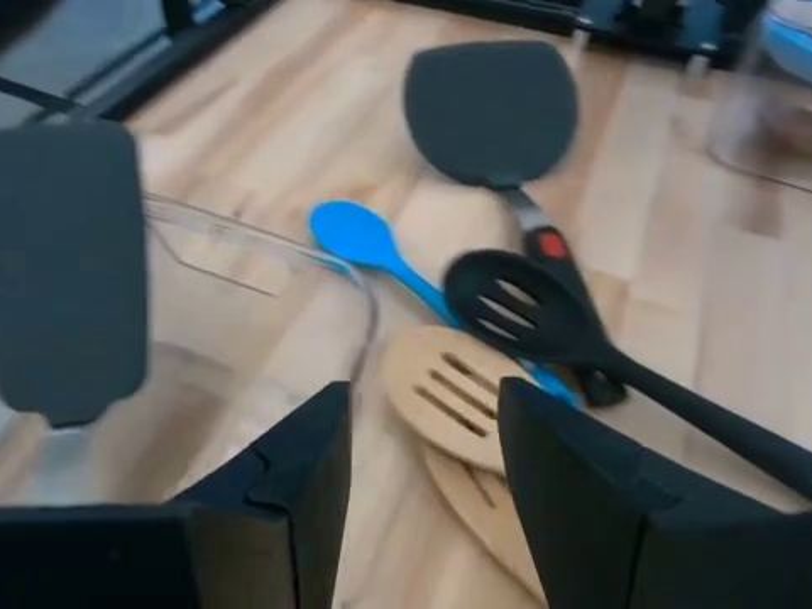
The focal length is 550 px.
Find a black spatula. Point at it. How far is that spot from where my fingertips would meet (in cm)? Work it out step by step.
Where the fingertips would meet: at (431, 405), depth ~ 11.0 cm
Black spatula: at (48, 217), depth ~ 22.3 cm
Ahead = object depth - fingertip depth = 22.3 - 11.0 = 11.3 cm
Right of the fingertips ~ -14.6 cm
Down from the fingertips ~ -5.7 cm
Distance = sqrt(ahead**2 + right**2 + down**2) = sqrt(11.3**2 + (-14.6)**2 + (-5.7)**2) = 19.3 cm
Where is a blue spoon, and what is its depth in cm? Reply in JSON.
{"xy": [352, 234], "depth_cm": 34.8}
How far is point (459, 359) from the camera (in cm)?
28.7
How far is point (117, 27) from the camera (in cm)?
232.7
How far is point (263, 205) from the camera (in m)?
0.39
